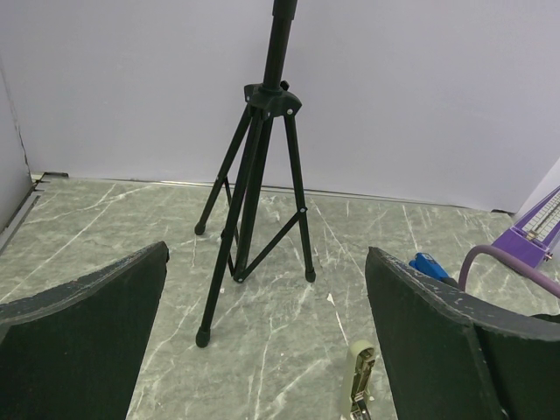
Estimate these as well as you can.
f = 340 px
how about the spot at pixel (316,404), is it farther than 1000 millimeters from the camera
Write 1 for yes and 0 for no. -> 0
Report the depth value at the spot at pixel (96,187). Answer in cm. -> about 67.2 centimeters
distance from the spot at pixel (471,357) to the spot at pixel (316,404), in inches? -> about 16.3 inches
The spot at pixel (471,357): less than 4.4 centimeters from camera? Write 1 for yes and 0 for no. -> 0
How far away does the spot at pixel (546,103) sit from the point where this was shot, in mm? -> about 749 millimeters
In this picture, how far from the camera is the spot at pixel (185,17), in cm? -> about 55.7 centimeters
